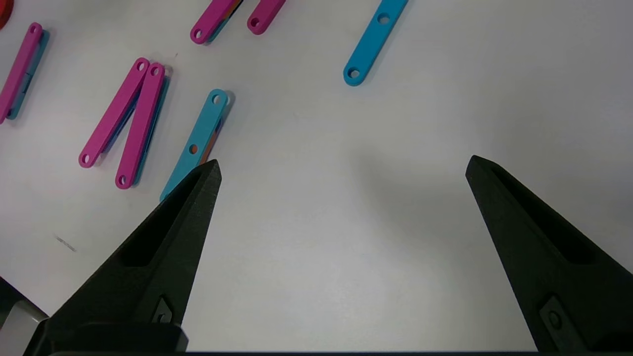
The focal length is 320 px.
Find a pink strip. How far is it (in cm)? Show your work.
Position in the image: (152, 83)
Edges: (123, 188), (158, 63)
Apparent size = sqrt((158 - 123)^2 + (188 - 63)^2) = 130 px
Real size: about 12.8 cm
Distance = focal length * real size / apparent size = 320 * 12.8 / 130 = 31.5 cm
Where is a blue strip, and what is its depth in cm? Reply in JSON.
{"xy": [372, 41], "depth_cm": 26.1}
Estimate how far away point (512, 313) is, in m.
0.214
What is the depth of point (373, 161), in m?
0.255
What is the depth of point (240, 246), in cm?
27.9
